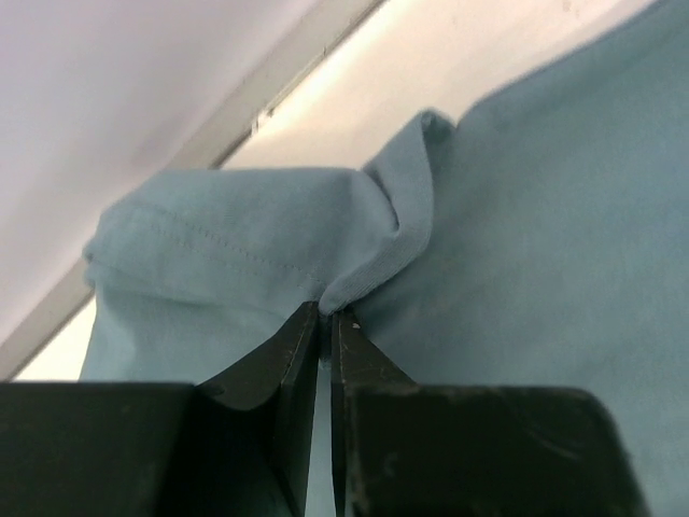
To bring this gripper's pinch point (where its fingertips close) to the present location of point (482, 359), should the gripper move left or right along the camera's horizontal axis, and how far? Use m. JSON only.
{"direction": "right", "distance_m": 0.051}

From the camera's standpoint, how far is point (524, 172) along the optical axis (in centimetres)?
13.2

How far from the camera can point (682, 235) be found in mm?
115

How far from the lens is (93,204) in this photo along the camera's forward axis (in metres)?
0.212

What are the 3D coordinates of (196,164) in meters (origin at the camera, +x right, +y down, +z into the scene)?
(-0.069, -0.049, 0.203)

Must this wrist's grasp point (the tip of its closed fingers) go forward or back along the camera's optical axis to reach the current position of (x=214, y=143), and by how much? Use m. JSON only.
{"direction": "forward", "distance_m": 0.048}

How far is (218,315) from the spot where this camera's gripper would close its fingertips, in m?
0.043

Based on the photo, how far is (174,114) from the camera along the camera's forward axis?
19.1cm

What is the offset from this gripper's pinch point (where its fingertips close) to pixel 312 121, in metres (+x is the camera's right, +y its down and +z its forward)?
(-0.005, -0.072, 0.013)

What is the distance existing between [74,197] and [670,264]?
0.239 m

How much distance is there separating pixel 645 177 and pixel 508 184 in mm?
37

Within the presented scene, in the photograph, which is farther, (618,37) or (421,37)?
(421,37)

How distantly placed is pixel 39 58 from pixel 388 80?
11.9 centimetres

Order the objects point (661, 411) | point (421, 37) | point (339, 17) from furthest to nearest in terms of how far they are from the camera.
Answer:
point (339, 17) → point (421, 37) → point (661, 411)

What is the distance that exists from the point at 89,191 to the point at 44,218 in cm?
2.6

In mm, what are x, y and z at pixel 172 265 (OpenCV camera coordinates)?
(-59, 0, 149)

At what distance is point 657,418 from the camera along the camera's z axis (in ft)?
0.383

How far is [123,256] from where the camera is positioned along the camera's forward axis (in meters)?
0.149

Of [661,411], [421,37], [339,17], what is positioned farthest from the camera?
[339,17]

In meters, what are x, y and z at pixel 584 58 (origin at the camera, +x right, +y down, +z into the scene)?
(0.073, -0.062, 0.125)

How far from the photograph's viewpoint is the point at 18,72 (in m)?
0.141

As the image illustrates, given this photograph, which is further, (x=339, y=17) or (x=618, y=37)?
(x=339, y=17)

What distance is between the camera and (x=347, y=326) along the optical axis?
0.385ft

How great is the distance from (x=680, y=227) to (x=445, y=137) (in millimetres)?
72

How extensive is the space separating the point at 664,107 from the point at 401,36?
86mm

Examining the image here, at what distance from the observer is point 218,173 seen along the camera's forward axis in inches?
5.96
